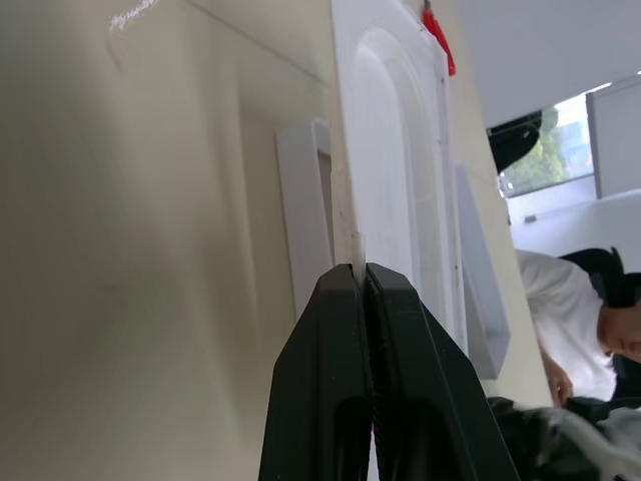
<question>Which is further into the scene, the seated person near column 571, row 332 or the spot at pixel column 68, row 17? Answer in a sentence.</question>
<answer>Out of the seated person near column 571, row 332 and the spot at pixel column 68, row 17, the one further from the camera is the seated person near column 571, row 332.</answer>
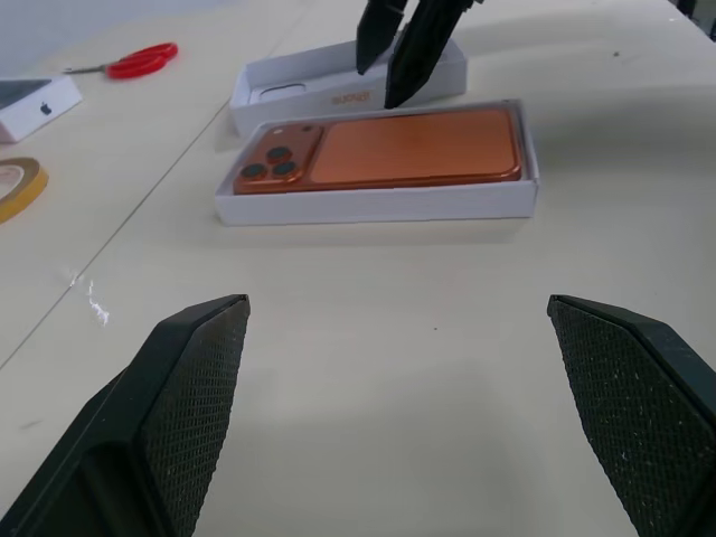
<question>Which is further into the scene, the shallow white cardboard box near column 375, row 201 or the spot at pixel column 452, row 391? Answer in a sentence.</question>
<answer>Out of the shallow white cardboard box near column 375, row 201 and the spot at pixel column 452, row 391, the one further from the camera is the shallow white cardboard box near column 375, row 201.</answer>
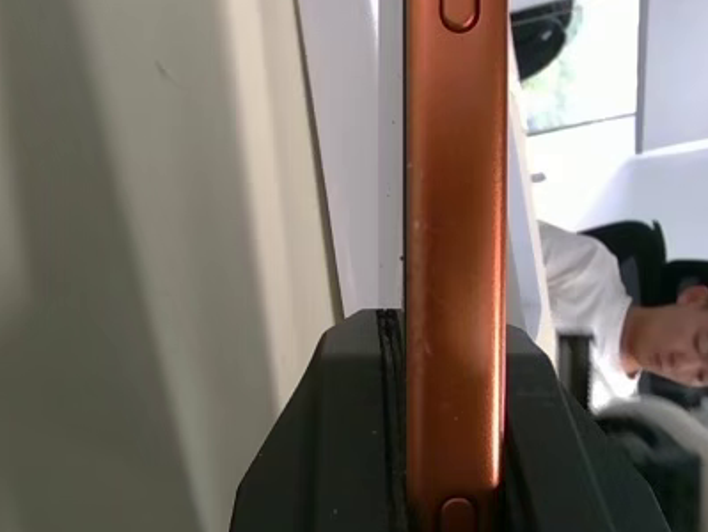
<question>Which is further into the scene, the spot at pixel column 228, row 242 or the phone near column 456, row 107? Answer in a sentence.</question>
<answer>Out of the spot at pixel column 228, row 242 and the phone near column 456, row 107, the one further from the camera is the spot at pixel column 228, row 242.</answer>
